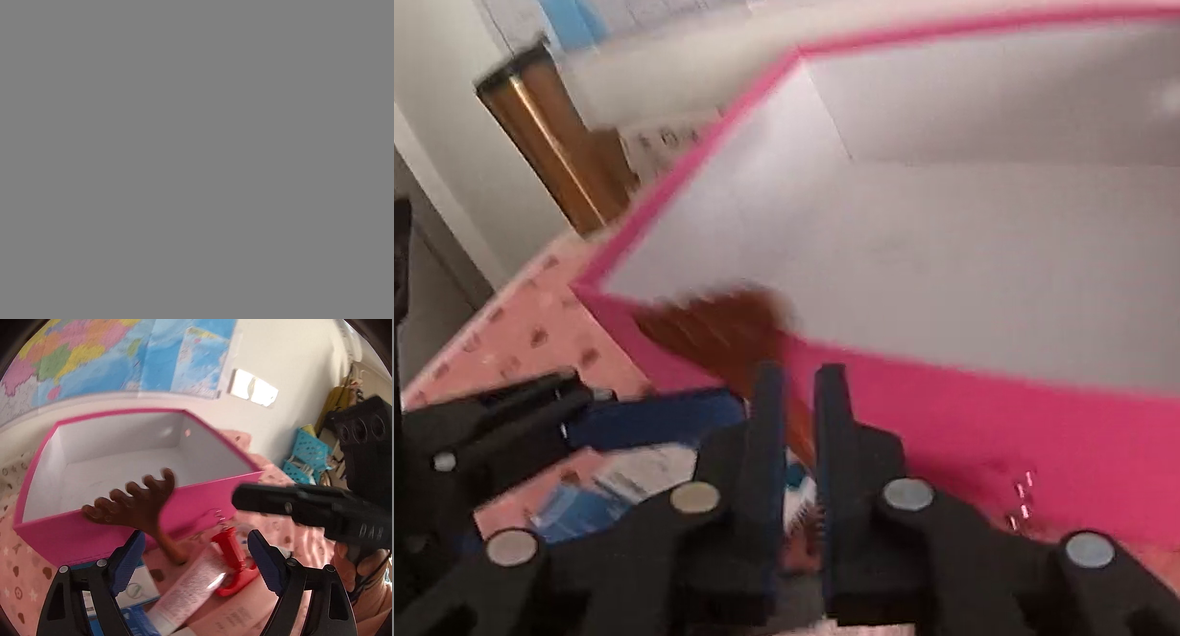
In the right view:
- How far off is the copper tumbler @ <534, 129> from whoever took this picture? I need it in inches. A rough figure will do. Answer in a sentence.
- The camera sees the copper tumbler @ <534, 129> at a depth of 19 in.
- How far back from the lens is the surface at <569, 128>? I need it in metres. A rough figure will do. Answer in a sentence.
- The range from the camera to the surface at <569, 128> is 0.51 m.
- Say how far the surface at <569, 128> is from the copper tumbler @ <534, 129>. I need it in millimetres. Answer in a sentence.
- Going straight from the surface at <569, 128> to the copper tumbler @ <534, 129> covers 35 mm.
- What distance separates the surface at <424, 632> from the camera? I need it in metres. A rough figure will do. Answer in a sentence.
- From the viewpoint of this photo, the surface at <424, 632> is 0.05 m away.
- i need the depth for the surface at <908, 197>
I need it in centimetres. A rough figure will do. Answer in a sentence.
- From where the picture was taken, the surface at <908, 197> is about 38 cm away.
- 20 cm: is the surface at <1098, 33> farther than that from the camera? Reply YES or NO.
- YES.
